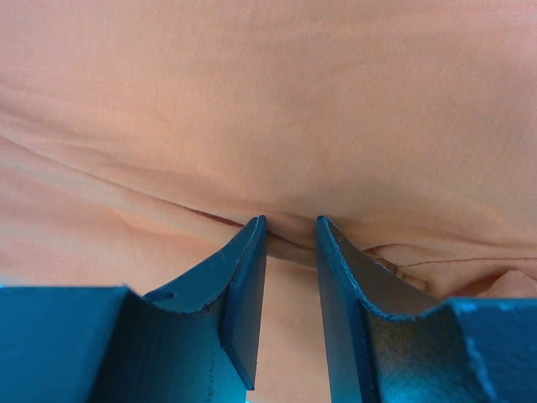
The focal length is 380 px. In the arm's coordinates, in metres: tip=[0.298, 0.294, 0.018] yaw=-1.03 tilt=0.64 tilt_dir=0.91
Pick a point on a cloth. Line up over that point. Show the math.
Cloth: pixel (175, 93)
Spot straight below the gripper: (290, 225)
Offset right in the image ~ -0.046 m
Offset up in the image ~ 0.051 m
Image right, in the arm's axes = (cos(yaw), sin(yaw)) = (cos(-1.03), sin(-1.03)) = (0.515, -0.857)
Image up, in the arm's axes = (-sin(yaw), cos(yaw)) = (0.857, 0.515)
Move = offset right * image right + offset up * image up = -0.046 * (0.515, -0.857) + 0.051 * (0.857, 0.515) = (0.020, 0.066) m
New position = tip + move = (0.298, 0.294) + (0.020, 0.066) = (0.318, 0.360) m
Length of the move = sqrt(0.020**2 + 0.066**2) = 0.069 m
Lined up already (within 0.02 m)? 0.069 >= 0.02, so no
